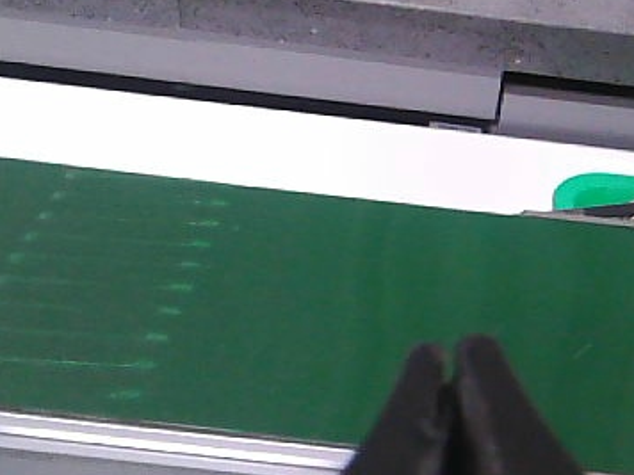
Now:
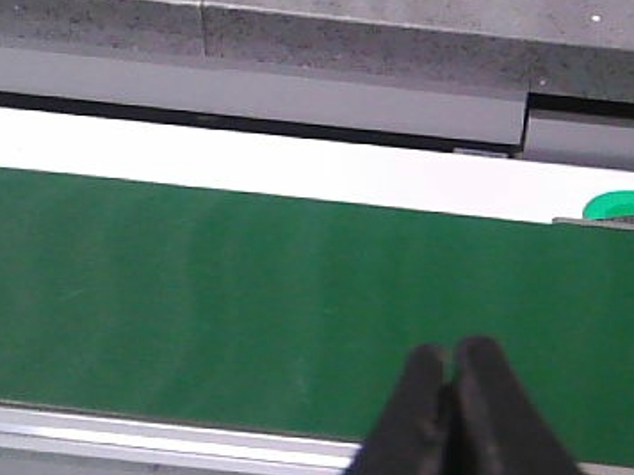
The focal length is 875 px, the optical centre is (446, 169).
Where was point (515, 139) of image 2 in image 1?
[490, 114]
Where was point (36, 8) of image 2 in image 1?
out of view
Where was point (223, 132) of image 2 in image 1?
[201, 103]
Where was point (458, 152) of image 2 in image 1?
[434, 125]
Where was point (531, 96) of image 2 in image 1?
[506, 74]
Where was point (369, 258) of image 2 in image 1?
[343, 253]
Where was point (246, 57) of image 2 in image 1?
[222, 30]
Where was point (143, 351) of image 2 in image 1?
[123, 350]
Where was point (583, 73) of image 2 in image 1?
[557, 53]
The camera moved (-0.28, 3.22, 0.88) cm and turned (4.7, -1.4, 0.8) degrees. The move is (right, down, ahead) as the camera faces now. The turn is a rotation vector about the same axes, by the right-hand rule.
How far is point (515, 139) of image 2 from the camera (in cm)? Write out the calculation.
Match in image 1: (490, 114)
Lens distortion: small
Corrected for the turn = (490, 114) rotated by (-4.7, 1.4, -0.8) degrees = (511, 185)
Shift in y = 185 − 139 = 46 px
Pixels from centre = 185 − 169 = 16 px
Depth = (focal length × move down − pixels from centre × move ahead) ÷ shift = (875 × 3.22 − 16 × 0.88) ÷ 46 = (2817.5 − 14.08) ÷ 46 = 2803.42 ÷ 46 = 60.9 cm
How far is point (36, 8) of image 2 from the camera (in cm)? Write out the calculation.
Match in image 1: out of view, so can't triangulate
Depth by eye ≈ 57.4 cm
